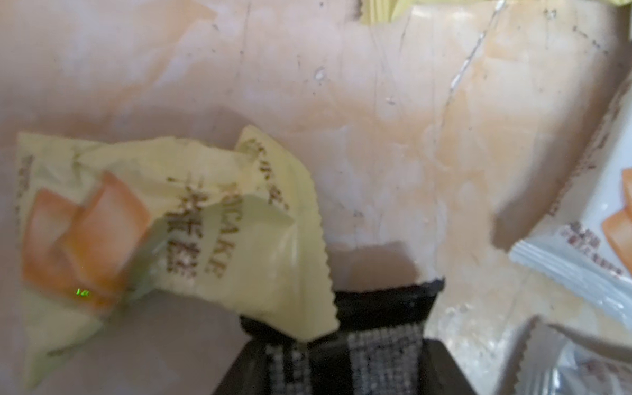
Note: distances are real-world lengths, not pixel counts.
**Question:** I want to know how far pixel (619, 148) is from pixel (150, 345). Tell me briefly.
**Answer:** Straight line: 13.7 centimeters.

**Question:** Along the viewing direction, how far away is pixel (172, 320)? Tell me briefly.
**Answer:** Its depth is about 10.4 centimeters.

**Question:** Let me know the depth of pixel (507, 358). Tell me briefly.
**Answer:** That's 10.9 centimeters.

